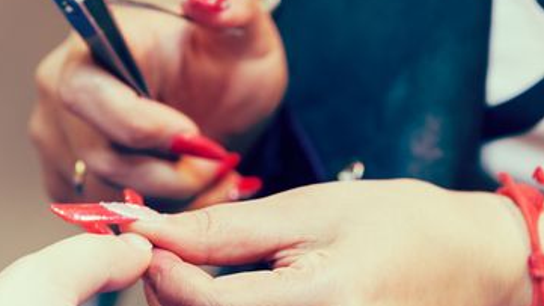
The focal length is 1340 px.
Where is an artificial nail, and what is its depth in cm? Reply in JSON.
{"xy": [198, 146], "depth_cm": 46.4}
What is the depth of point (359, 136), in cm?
51.5
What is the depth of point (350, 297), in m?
0.364
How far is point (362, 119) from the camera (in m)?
0.514
